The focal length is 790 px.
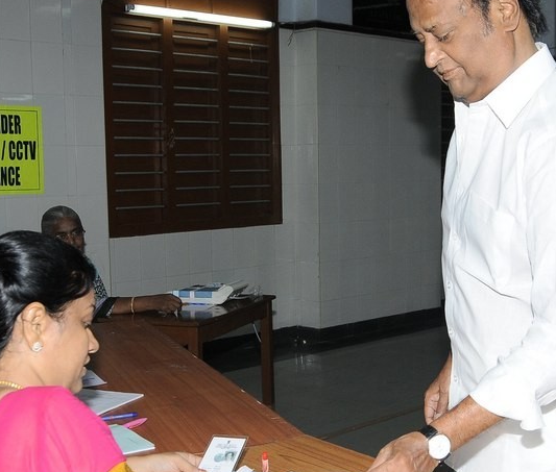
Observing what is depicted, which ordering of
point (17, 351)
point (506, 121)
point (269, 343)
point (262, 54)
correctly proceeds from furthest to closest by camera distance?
point (262, 54)
point (269, 343)
point (506, 121)
point (17, 351)

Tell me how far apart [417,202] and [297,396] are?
2.82m

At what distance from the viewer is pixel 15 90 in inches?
193

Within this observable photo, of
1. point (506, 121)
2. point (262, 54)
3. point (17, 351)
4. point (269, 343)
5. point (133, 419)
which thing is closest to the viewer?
point (17, 351)

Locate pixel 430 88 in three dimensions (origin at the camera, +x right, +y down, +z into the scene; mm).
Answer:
(1396, -1357, 7321)

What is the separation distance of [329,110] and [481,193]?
498 centimetres

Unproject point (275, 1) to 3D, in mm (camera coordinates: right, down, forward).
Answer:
(-17, -1864, 6338)

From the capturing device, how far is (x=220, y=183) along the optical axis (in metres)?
6.07

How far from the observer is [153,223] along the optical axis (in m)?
5.66

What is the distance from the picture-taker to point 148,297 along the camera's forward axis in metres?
4.27

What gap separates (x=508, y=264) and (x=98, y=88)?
13.9ft

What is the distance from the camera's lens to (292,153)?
6.56m

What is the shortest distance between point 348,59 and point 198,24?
1400 mm

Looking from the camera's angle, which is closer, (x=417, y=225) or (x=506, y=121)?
(x=506, y=121)

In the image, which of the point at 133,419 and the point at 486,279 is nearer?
the point at 486,279

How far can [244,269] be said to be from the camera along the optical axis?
20.6 ft

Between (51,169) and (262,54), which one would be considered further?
(262,54)

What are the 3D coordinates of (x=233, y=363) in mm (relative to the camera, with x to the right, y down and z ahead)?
(-335, 951, 5878)

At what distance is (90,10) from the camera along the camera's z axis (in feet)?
17.1

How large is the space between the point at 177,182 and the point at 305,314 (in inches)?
64.3

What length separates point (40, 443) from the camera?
1154 mm

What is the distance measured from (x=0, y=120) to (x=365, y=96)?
3176 millimetres

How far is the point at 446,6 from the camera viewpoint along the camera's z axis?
1.54 m
